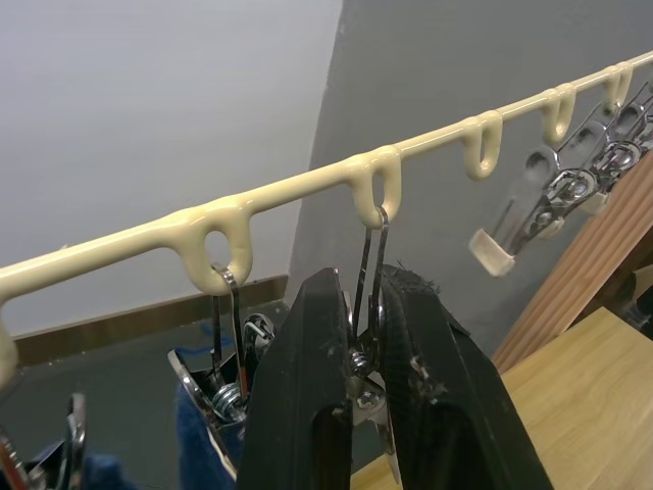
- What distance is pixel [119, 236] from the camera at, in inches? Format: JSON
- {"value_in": 3.0}
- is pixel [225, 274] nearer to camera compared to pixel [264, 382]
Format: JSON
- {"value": false}
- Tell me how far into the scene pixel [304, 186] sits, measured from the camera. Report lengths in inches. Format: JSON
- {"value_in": 3.7}
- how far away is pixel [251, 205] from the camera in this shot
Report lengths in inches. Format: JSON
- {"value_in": 3.6}
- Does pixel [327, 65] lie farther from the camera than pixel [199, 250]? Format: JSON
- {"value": true}
